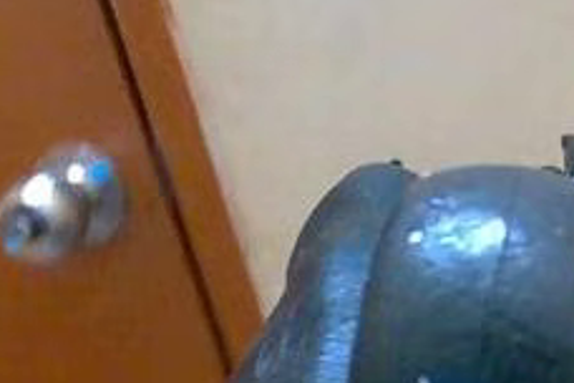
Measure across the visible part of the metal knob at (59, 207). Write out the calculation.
Real size ≈ 5.7 cm
Edges: (43, 162), (75, 250)
Apparent size = sqrt((75 - 43)^2 + (250 - 162)^2) = 94 px
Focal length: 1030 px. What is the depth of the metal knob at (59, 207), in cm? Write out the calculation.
Depth = focal length * real size / apparent size = 1030 * 5.7 / 94 = 62.5 cm
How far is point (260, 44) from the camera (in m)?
0.55
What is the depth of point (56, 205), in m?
0.58
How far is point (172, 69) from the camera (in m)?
0.57
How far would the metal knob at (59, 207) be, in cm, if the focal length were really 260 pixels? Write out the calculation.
Depth = focal length * real size / apparent size = 260 * 5.7 / 94 = 15.8 cm
